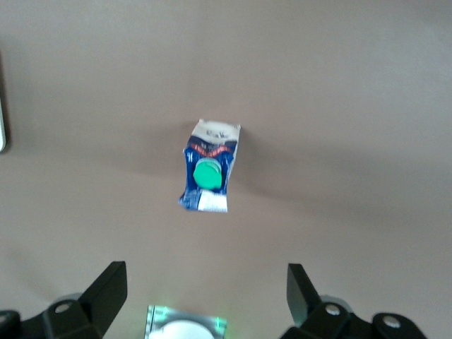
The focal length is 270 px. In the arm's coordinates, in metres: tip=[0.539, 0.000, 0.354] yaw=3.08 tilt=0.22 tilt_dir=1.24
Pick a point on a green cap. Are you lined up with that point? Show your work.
Green cap: pixel (207, 176)
Where the gripper would land: (225, 174)
Offset right in the picture ≈ -0.020 m
Offset up in the picture ≈ 0.000 m
Picture right, in the arm's axes = (cos(yaw), sin(yaw)) = (cos(3.08), sin(3.08)) = (-0.998, 0.062)
Picture up, in the arm's axes = (-sin(yaw), cos(yaw)) = (-0.062, -0.998)
Move = offset right × picture right + offset up × picture up = -0.020 × (-0.998, 0.062) + 0.000 × (-0.062, -0.998) = (0.020, -0.001) m
Goal = tip + move = (0.539, 0.000) + (0.020, -0.001) = (0.559, -0.001) m
Distance to move = √(0.020² + (-0.001)²) = 0.02002 m
Lined up (within 0.02 m)? 0.02002 ≥ 0.02, so no
